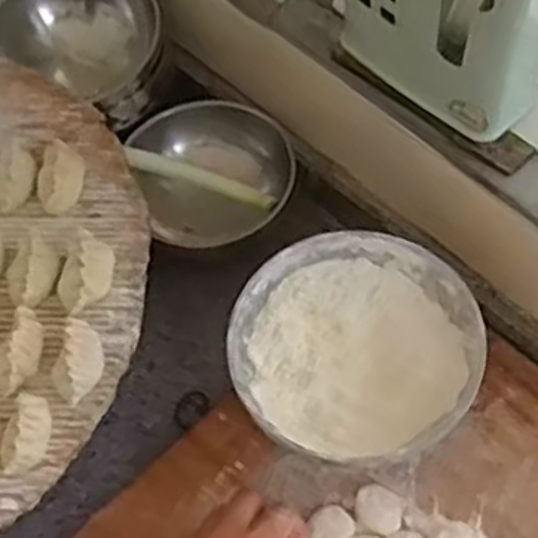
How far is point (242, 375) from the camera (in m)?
0.593
